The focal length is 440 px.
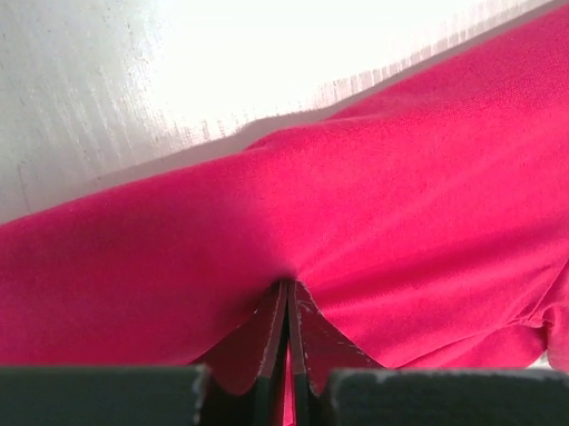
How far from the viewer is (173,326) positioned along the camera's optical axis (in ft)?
0.43

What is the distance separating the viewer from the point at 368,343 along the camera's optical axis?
15.7 centimetres

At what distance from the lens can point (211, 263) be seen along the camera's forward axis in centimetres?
12.6

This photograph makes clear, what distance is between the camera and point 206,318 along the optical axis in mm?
134

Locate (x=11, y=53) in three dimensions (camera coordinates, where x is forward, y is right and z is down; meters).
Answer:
(0.103, -0.063, -0.037)

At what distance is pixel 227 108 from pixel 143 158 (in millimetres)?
27

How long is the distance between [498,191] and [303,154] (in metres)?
0.08

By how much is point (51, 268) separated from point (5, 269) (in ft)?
0.03

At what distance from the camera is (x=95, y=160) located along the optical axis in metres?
0.12

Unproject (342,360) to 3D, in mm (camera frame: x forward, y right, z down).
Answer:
(79, 11, 27)

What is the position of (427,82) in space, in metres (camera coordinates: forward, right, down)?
(0.137, 0.044, -0.040)

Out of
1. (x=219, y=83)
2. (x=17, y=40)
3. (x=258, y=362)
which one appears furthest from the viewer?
(x=219, y=83)

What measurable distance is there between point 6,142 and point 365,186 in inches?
3.77

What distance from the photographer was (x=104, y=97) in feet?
0.37

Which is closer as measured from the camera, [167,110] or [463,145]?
[167,110]

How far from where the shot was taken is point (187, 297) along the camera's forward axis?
5.04 inches

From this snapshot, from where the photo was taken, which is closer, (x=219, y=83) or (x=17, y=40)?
(x=17, y=40)

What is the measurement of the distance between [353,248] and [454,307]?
0.06 metres

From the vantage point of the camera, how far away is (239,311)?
0.452 ft

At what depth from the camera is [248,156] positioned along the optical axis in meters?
0.12

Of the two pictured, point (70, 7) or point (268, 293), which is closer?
point (70, 7)

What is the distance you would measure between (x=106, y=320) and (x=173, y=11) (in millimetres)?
85

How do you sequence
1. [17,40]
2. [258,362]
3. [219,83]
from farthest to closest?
1. [219,83]
2. [17,40]
3. [258,362]
